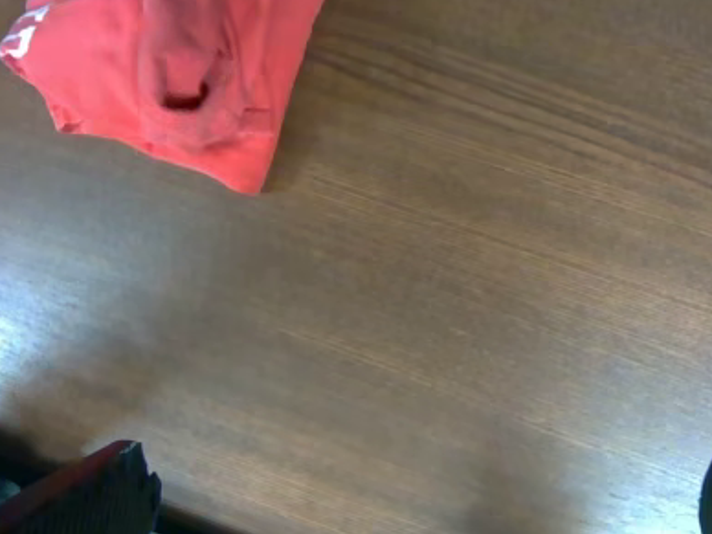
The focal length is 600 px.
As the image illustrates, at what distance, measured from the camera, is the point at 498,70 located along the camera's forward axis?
37.1 cm

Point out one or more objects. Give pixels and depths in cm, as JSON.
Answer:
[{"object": "shirt", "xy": [167, 30], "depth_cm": 35.4}]

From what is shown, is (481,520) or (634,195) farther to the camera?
(481,520)

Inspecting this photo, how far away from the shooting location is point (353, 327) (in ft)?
1.31

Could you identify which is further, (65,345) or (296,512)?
(65,345)

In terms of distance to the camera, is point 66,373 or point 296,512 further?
point 66,373

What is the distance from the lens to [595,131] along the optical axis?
0.36m

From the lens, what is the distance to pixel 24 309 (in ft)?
1.49

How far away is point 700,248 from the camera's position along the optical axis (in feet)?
1.14

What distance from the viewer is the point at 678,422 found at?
35.5 centimetres

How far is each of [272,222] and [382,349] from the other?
112 mm

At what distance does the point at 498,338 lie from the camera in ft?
1.24

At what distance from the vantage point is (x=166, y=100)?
0.37m

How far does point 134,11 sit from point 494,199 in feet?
0.81

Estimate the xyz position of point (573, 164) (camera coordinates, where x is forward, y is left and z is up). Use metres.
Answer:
(0.363, -0.138, 0.065)

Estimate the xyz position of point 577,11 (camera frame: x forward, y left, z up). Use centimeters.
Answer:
(35.9, -14.0, 16.1)

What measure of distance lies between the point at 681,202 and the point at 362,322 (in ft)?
0.71

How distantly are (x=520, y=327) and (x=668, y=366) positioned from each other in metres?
0.10
